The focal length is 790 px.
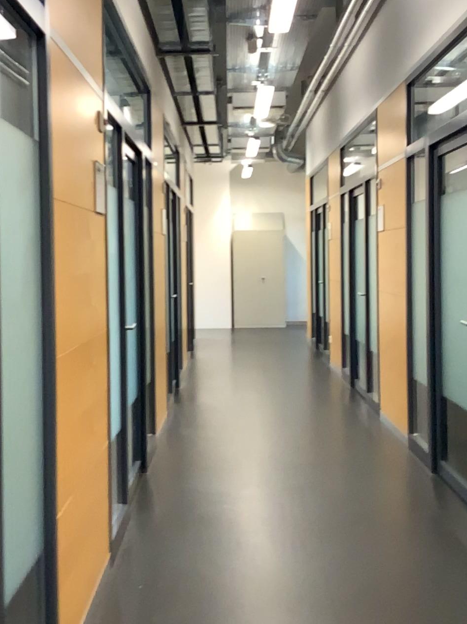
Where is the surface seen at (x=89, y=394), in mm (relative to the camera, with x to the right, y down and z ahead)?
(-570, 324, 3123)

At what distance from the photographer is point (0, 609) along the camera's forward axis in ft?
6.06

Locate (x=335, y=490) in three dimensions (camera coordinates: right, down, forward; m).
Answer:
(0.58, 1.02, 4.59)

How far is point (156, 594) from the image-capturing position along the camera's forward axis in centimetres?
325

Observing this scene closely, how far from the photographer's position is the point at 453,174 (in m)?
4.33

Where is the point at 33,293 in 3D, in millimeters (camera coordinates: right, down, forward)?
(-603, -55, 2361)

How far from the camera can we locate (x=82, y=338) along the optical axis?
302cm

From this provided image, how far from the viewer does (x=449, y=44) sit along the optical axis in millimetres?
4273

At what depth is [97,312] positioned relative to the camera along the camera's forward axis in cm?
328

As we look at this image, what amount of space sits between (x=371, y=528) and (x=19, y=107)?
9.03 ft

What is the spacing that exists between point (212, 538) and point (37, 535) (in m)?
1.64

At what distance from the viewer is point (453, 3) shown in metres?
4.20

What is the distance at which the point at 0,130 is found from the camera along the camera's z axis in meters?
2.23

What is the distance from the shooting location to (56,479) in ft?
8.41

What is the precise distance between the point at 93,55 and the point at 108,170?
0.50 meters
